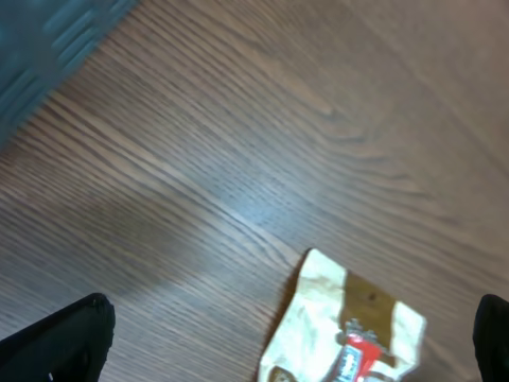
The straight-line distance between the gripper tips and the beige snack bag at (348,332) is 8.0 in.
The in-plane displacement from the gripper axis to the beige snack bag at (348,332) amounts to 1.9 in to the right and 6.0 in down.
